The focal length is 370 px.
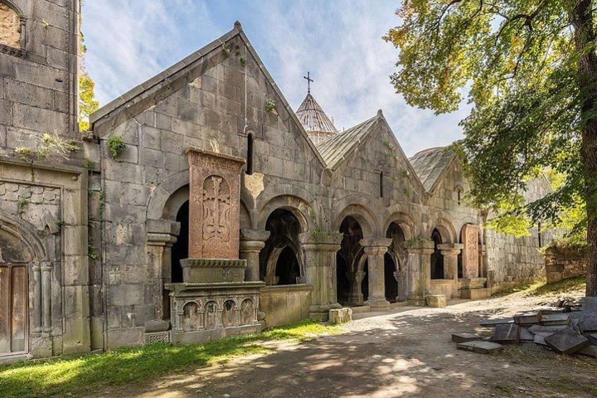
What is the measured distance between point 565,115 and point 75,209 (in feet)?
33.6

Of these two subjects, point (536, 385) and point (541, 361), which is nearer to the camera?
point (536, 385)

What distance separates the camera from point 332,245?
10109 mm

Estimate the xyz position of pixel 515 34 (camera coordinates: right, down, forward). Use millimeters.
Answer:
(5713, -4337, 9781)

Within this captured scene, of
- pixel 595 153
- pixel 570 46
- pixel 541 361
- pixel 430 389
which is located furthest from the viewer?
pixel 570 46

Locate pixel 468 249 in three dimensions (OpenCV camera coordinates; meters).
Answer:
(6.78, 2.01, 14.85)

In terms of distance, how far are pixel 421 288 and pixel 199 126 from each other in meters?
9.35

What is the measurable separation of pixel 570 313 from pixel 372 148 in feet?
22.2

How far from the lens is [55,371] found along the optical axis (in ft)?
17.4

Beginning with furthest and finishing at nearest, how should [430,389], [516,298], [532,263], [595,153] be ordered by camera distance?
[532,263] > [516,298] > [595,153] > [430,389]

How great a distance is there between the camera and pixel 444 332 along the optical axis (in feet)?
26.9

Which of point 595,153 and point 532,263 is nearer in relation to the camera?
point 595,153

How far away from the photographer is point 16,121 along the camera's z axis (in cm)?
605

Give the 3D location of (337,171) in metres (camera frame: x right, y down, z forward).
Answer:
(1.13, -0.80, 10.66)

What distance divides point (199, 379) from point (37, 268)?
3.37 meters

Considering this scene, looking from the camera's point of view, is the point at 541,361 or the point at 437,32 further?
the point at 437,32

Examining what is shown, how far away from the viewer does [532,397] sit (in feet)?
13.9

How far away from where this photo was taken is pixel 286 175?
9.45 metres

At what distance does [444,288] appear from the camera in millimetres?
14172

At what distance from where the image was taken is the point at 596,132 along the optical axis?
807cm

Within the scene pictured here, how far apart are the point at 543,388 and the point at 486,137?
7.59 meters

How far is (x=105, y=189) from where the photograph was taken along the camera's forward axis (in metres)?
6.77

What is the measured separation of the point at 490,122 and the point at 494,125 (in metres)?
0.16
